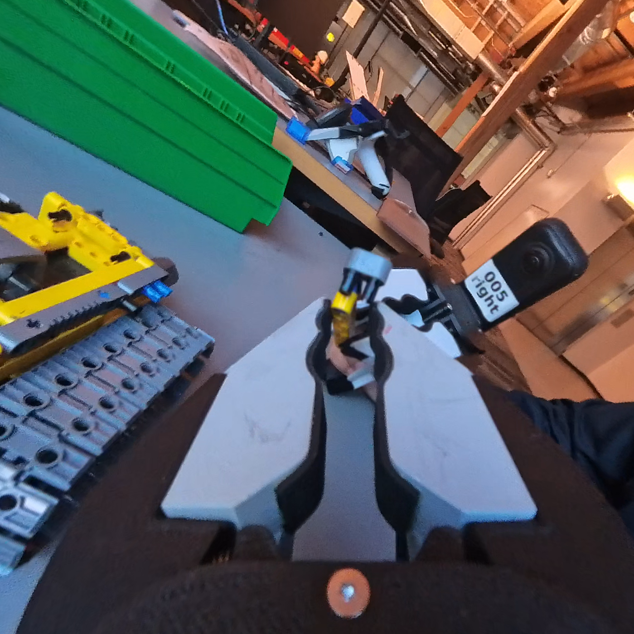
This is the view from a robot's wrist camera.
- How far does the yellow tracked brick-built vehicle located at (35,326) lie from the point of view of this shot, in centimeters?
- It's 13.7 cm away.
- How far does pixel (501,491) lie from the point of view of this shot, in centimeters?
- It's 6.2 cm away.
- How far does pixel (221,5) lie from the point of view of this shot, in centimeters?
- It's 321.1 cm away.
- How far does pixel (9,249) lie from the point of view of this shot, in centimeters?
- It's 14.1 cm away.
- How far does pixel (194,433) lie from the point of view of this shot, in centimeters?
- It's 7.9 cm away.
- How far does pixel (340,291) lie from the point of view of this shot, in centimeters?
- It's 12.9 cm away.
